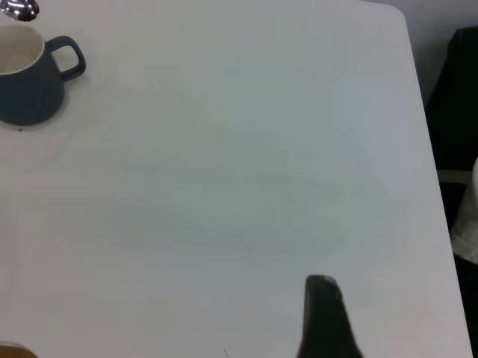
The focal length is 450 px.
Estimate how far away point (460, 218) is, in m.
0.77
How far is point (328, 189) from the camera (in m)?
0.54
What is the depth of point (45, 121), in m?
0.55
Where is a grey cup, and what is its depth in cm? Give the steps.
Pixel: (29, 93)
Edge pixels: (43, 38), (43, 121)
Apparent span = 121 - 38 = 83 px
Real span ~ 9.8 cm
Distance = focal length * real span / apparent span = 450 * 9.8 / 83 = 53.1 cm
